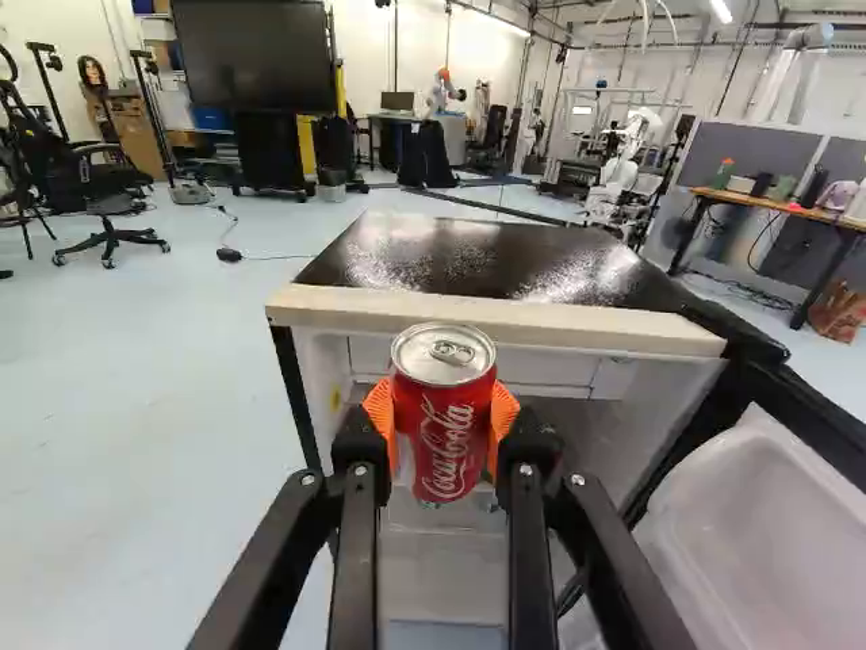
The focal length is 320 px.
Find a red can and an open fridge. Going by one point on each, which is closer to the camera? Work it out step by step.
Red can: at (444, 420), depth ≈ 17.0 cm
Open fridge: at (516, 322), depth ≈ 30.3 cm
Compare the depths: 17.0 < 30.3
Answer: red can
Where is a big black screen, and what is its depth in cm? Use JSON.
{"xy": [256, 61], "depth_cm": 296.1}
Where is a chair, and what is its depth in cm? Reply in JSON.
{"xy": [108, 191], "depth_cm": 185.2}
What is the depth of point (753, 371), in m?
0.29
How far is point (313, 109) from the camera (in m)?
3.17
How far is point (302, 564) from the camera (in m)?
0.11
